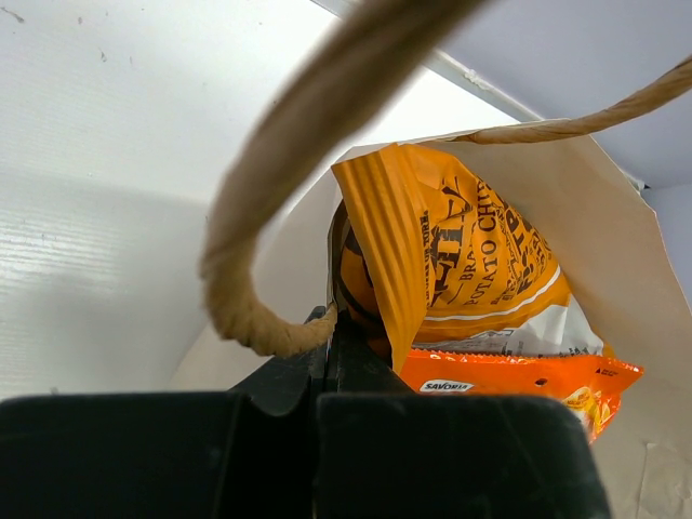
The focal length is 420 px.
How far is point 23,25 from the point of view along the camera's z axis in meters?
0.293

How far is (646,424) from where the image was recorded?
234 mm

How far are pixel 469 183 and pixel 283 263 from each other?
10.75 inches

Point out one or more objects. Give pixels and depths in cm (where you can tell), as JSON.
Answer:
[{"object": "paper bag", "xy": [616, 227], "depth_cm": 16.9}, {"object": "cord handle", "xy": [281, 184]}]

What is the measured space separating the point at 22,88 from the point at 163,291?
17.1cm

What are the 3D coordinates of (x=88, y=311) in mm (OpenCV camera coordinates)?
(-192, 34, 308)

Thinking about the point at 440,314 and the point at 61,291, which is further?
the point at 61,291

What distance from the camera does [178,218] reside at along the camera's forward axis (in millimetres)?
347

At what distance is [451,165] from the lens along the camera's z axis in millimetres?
143

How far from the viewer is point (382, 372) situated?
0.087 meters

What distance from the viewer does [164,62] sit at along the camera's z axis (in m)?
0.344

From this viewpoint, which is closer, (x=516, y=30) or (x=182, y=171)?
(x=182, y=171)

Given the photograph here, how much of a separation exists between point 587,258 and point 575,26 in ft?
1.349

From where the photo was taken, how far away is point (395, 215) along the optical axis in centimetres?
11.7

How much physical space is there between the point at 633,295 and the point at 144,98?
357 millimetres

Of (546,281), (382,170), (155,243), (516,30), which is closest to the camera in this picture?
(382,170)

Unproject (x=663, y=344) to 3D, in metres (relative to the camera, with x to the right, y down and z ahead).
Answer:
(0.149, 0.037, 0.199)

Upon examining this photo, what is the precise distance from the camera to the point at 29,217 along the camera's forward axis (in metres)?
0.291
